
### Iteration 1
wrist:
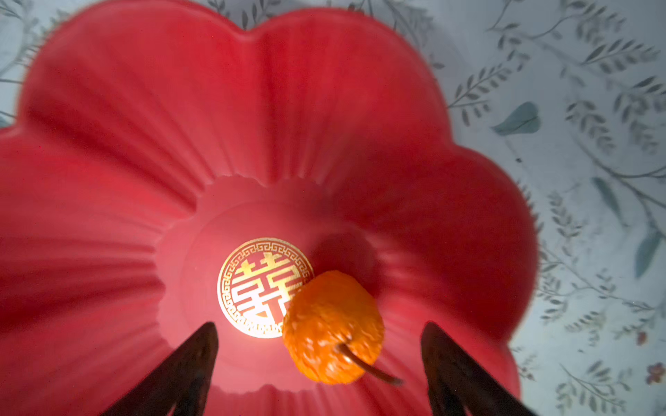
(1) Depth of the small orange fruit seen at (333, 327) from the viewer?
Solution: 4.2 inches.
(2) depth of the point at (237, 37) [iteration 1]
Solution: 3.4 inches.

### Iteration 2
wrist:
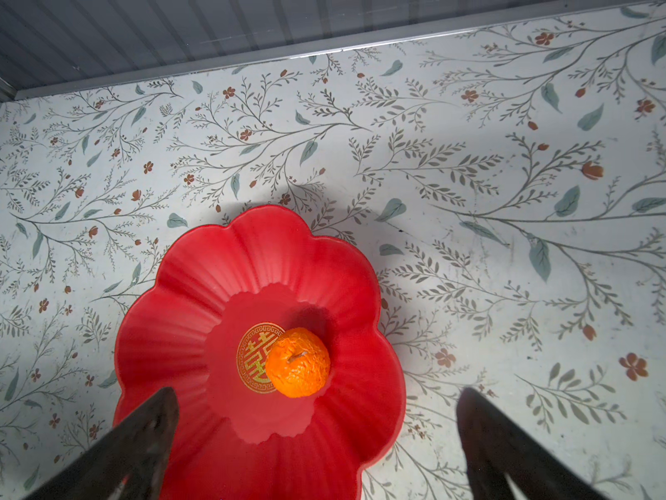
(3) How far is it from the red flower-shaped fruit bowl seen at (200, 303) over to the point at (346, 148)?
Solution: 8.7 inches.
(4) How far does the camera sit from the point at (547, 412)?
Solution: 8.7 inches.

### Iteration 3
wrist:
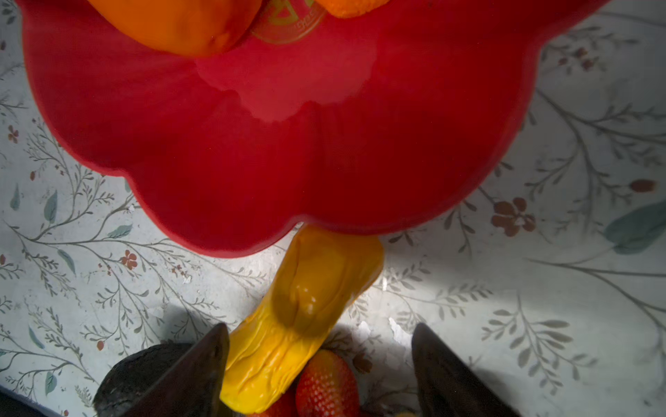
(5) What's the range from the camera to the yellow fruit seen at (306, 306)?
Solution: 3.9 inches.
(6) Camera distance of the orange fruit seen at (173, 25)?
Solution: 3.8 inches.
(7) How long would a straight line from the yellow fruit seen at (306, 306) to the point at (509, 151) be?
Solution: 4.6 inches.
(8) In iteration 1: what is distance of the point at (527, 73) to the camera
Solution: 5.6 inches.
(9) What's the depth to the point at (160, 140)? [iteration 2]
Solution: 14.8 inches.
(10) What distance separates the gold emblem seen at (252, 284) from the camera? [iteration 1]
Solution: 5.6 inches.
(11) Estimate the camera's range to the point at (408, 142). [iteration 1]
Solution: 4.0 inches.
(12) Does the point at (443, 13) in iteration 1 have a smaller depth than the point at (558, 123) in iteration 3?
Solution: No.
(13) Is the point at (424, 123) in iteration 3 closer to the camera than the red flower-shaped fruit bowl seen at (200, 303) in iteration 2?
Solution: Yes.
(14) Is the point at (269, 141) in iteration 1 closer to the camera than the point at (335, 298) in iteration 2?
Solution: Yes.
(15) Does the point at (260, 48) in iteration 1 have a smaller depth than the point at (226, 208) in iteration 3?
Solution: Yes.
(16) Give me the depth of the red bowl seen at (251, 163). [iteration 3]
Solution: 5.0 inches.
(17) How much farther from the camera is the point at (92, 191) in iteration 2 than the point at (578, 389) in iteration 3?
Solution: 10.2 inches.
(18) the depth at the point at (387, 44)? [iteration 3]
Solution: 4.5 inches.
